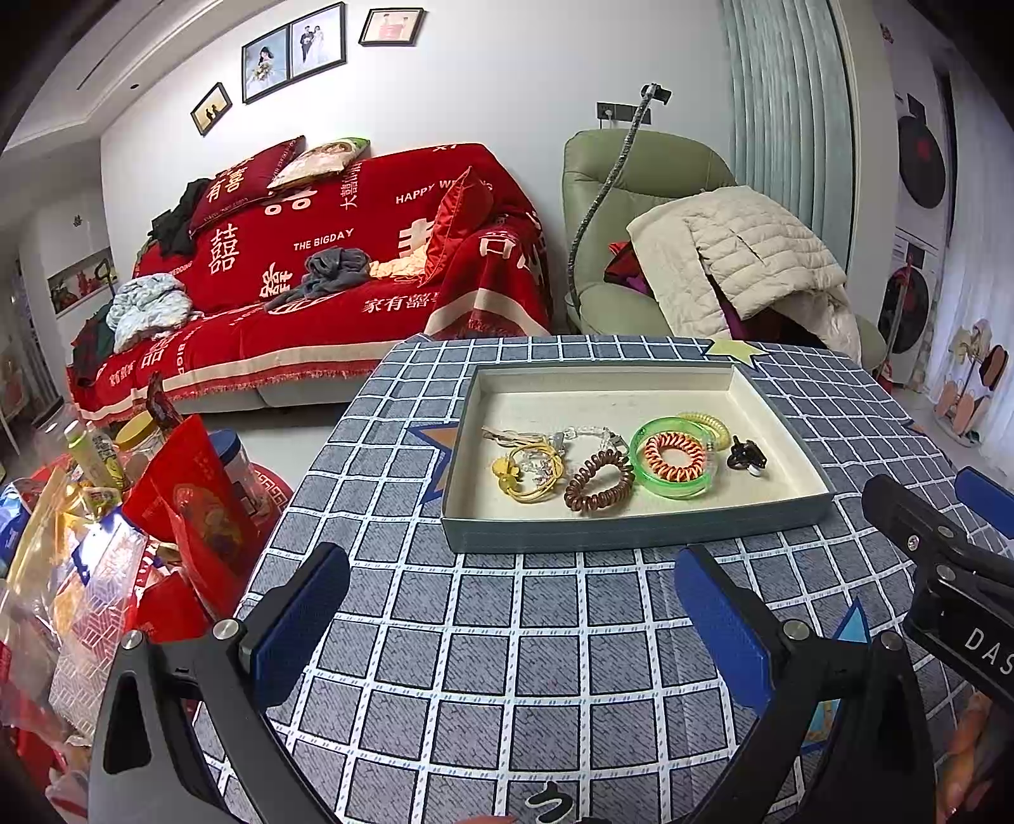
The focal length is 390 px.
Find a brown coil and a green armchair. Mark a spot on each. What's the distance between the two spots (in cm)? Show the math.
Brown coil: at (575, 502), depth: about 27.0 cm
Green armchair: at (667, 167), depth: about 109.1 cm
Offset across the image: about 113.3 cm
Depth offset = 109.1 - 27.0 = 82.1 cm
Straight-line distance = sqrt(offset across the image^2 + depth offset^2) = sqrt(113.3^2 + 82.1^2) = 139.9 cm
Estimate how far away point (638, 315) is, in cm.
75.5
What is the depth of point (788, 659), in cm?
5.2
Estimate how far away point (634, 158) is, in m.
1.08
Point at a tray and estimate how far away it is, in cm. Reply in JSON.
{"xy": [533, 396], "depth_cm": 40.4}
